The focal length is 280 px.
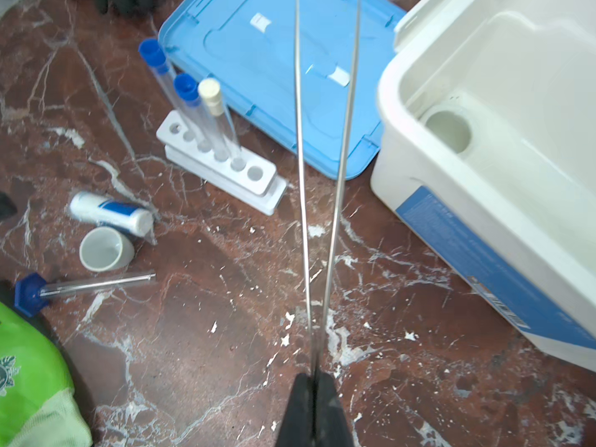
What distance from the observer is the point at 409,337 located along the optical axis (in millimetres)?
319

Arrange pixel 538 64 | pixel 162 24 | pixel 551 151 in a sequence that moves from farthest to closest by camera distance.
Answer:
pixel 162 24, pixel 551 151, pixel 538 64

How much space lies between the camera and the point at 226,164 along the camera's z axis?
12.52 inches

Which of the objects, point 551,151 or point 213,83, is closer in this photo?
point 213,83

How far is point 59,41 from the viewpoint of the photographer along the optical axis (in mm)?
419

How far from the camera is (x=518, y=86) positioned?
12.49 inches

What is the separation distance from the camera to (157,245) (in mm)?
352

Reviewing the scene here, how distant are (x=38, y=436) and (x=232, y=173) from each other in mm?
319

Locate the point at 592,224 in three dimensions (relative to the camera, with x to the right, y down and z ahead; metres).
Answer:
(0.362, 0.001, 0.332)

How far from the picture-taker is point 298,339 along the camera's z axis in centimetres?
32.4

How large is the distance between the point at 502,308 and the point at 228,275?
0.31 m

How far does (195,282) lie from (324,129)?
0.24 meters

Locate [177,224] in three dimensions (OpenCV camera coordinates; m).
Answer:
(-0.147, 0.002, 0.356)

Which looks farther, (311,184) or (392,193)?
(311,184)

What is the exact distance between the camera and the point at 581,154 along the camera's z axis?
314 millimetres

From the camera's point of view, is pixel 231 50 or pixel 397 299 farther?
pixel 231 50

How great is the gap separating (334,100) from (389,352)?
0.989 ft

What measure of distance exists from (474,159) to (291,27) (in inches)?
11.93

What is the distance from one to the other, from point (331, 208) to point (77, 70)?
39.8 cm

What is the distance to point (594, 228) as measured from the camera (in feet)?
1.09

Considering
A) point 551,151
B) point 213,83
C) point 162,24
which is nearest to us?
point 213,83

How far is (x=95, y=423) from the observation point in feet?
1.03

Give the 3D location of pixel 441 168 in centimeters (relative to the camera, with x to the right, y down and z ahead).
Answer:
(9.3, -3.3, 17.8)
